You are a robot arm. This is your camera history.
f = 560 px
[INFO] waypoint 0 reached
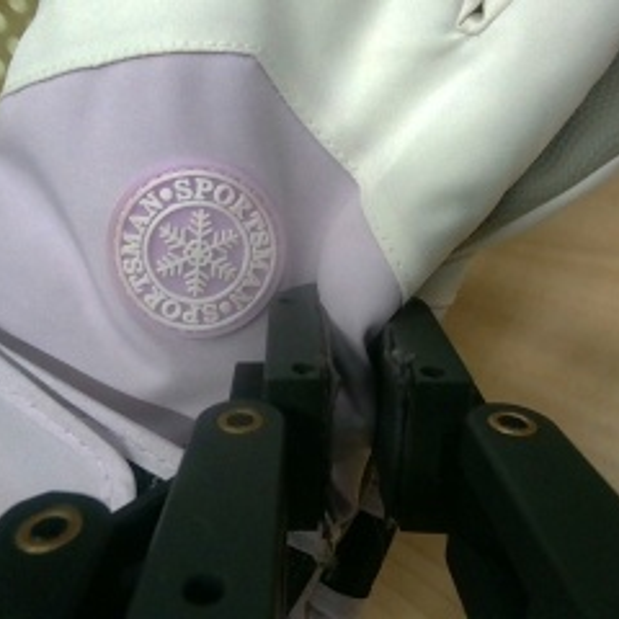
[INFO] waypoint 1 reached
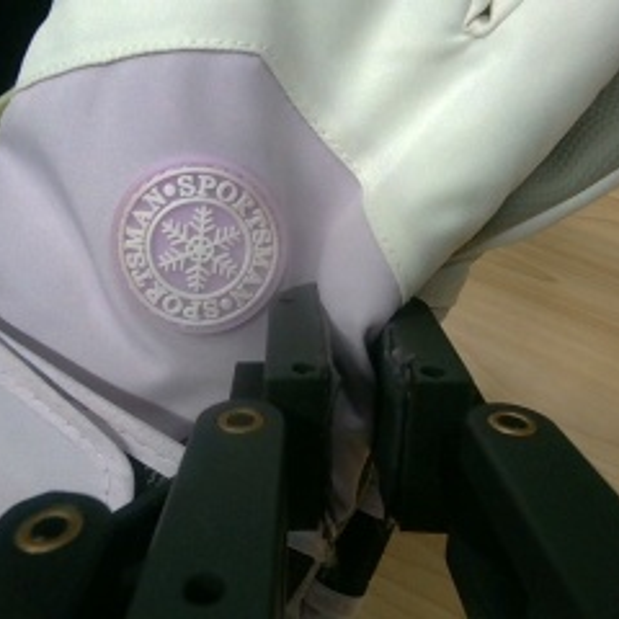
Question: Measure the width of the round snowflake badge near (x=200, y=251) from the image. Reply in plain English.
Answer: The physical width of the round snowflake badge near (x=200, y=251) comes out to 2.9cm.

